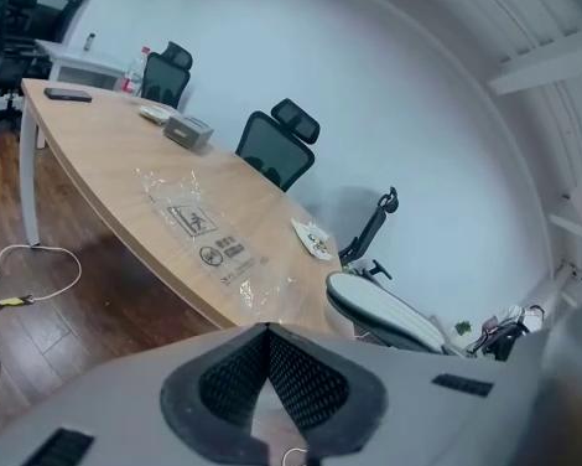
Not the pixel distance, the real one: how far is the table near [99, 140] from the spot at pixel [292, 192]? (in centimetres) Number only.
154.1

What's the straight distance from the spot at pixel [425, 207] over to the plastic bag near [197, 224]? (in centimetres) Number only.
199.5

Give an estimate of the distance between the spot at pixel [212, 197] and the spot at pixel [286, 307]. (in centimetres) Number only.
30.0

